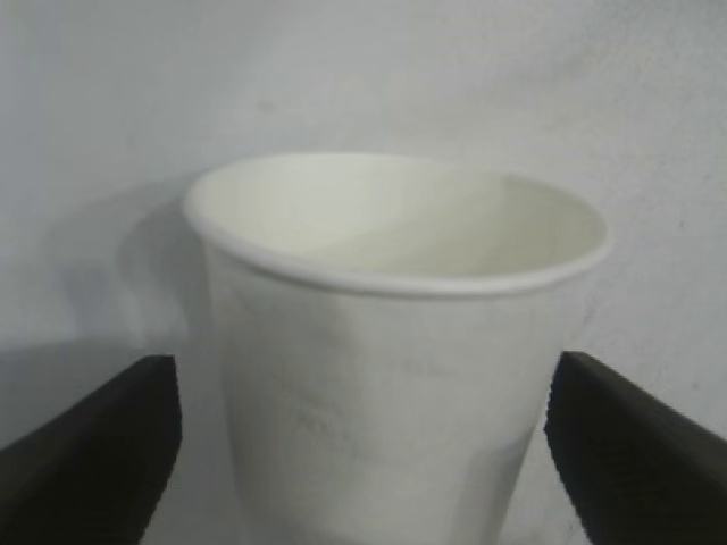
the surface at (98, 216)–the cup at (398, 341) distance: 9.4 centimeters
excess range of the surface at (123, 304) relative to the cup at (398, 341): 6.8 centimeters
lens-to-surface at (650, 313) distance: 13.9 centimeters
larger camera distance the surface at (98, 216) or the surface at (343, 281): The surface at (98, 216)
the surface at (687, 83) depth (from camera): 12.6 centimeters
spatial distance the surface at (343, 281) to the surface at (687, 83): 9.8 centimeters
